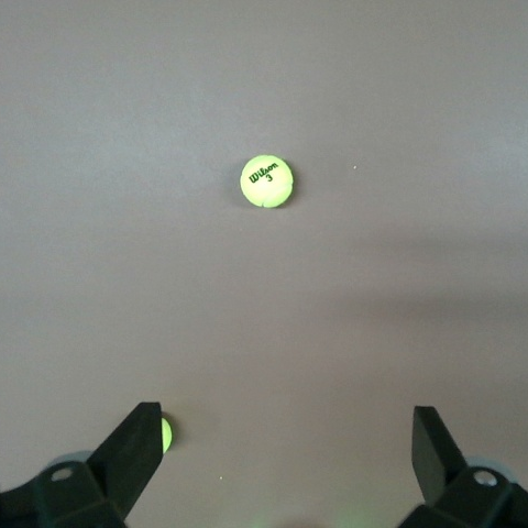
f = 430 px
Compute the lateral displacement of the ball at (265, 178) from the center of the fingertips. A rough figure will do.
5cm to the left

From the hand camera, give the ball at (265, 178)'s vertical offset from the gripper centerline. A rough figure will do.
14cm up

Distance from the jaw tips to the ball at (265, 178) along the approach axis? A rough figure will do.
39cm

